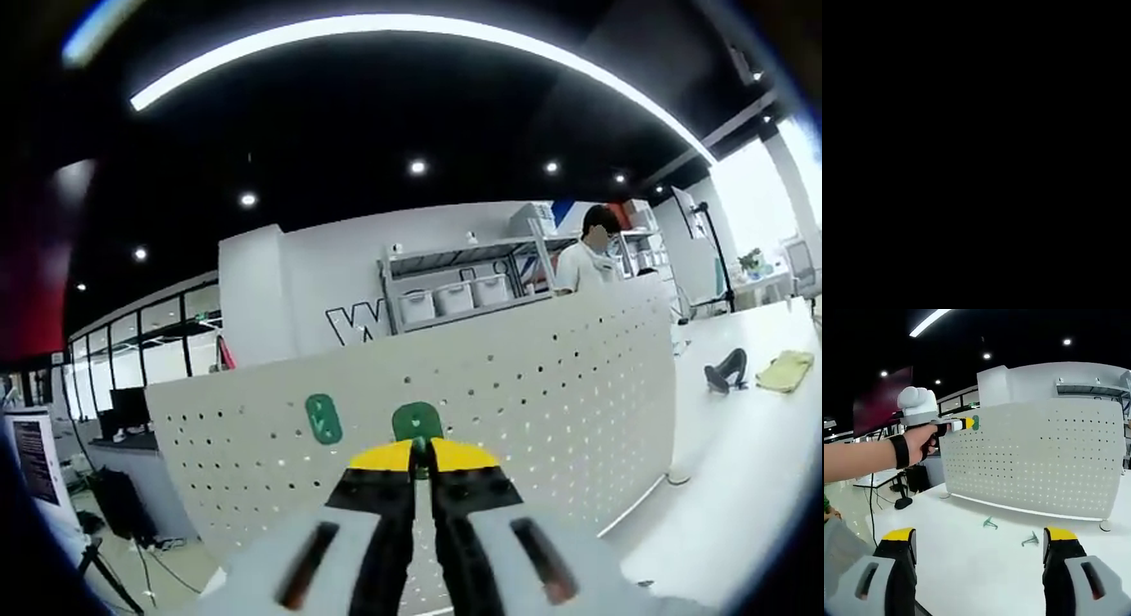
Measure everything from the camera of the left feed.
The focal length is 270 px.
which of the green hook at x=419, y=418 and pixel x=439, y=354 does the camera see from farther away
That would be pixel x=439, y=354.
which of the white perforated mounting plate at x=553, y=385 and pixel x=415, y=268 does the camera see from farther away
That would be pixel x=415, y=268.
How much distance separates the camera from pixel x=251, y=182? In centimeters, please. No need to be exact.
Somewhere near 227 cm.
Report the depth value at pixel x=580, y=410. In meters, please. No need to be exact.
Maybe 0.24 m.
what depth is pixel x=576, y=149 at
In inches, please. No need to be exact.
The depth is 103 in.
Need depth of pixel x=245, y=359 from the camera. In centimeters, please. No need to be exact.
That's 215 cm.
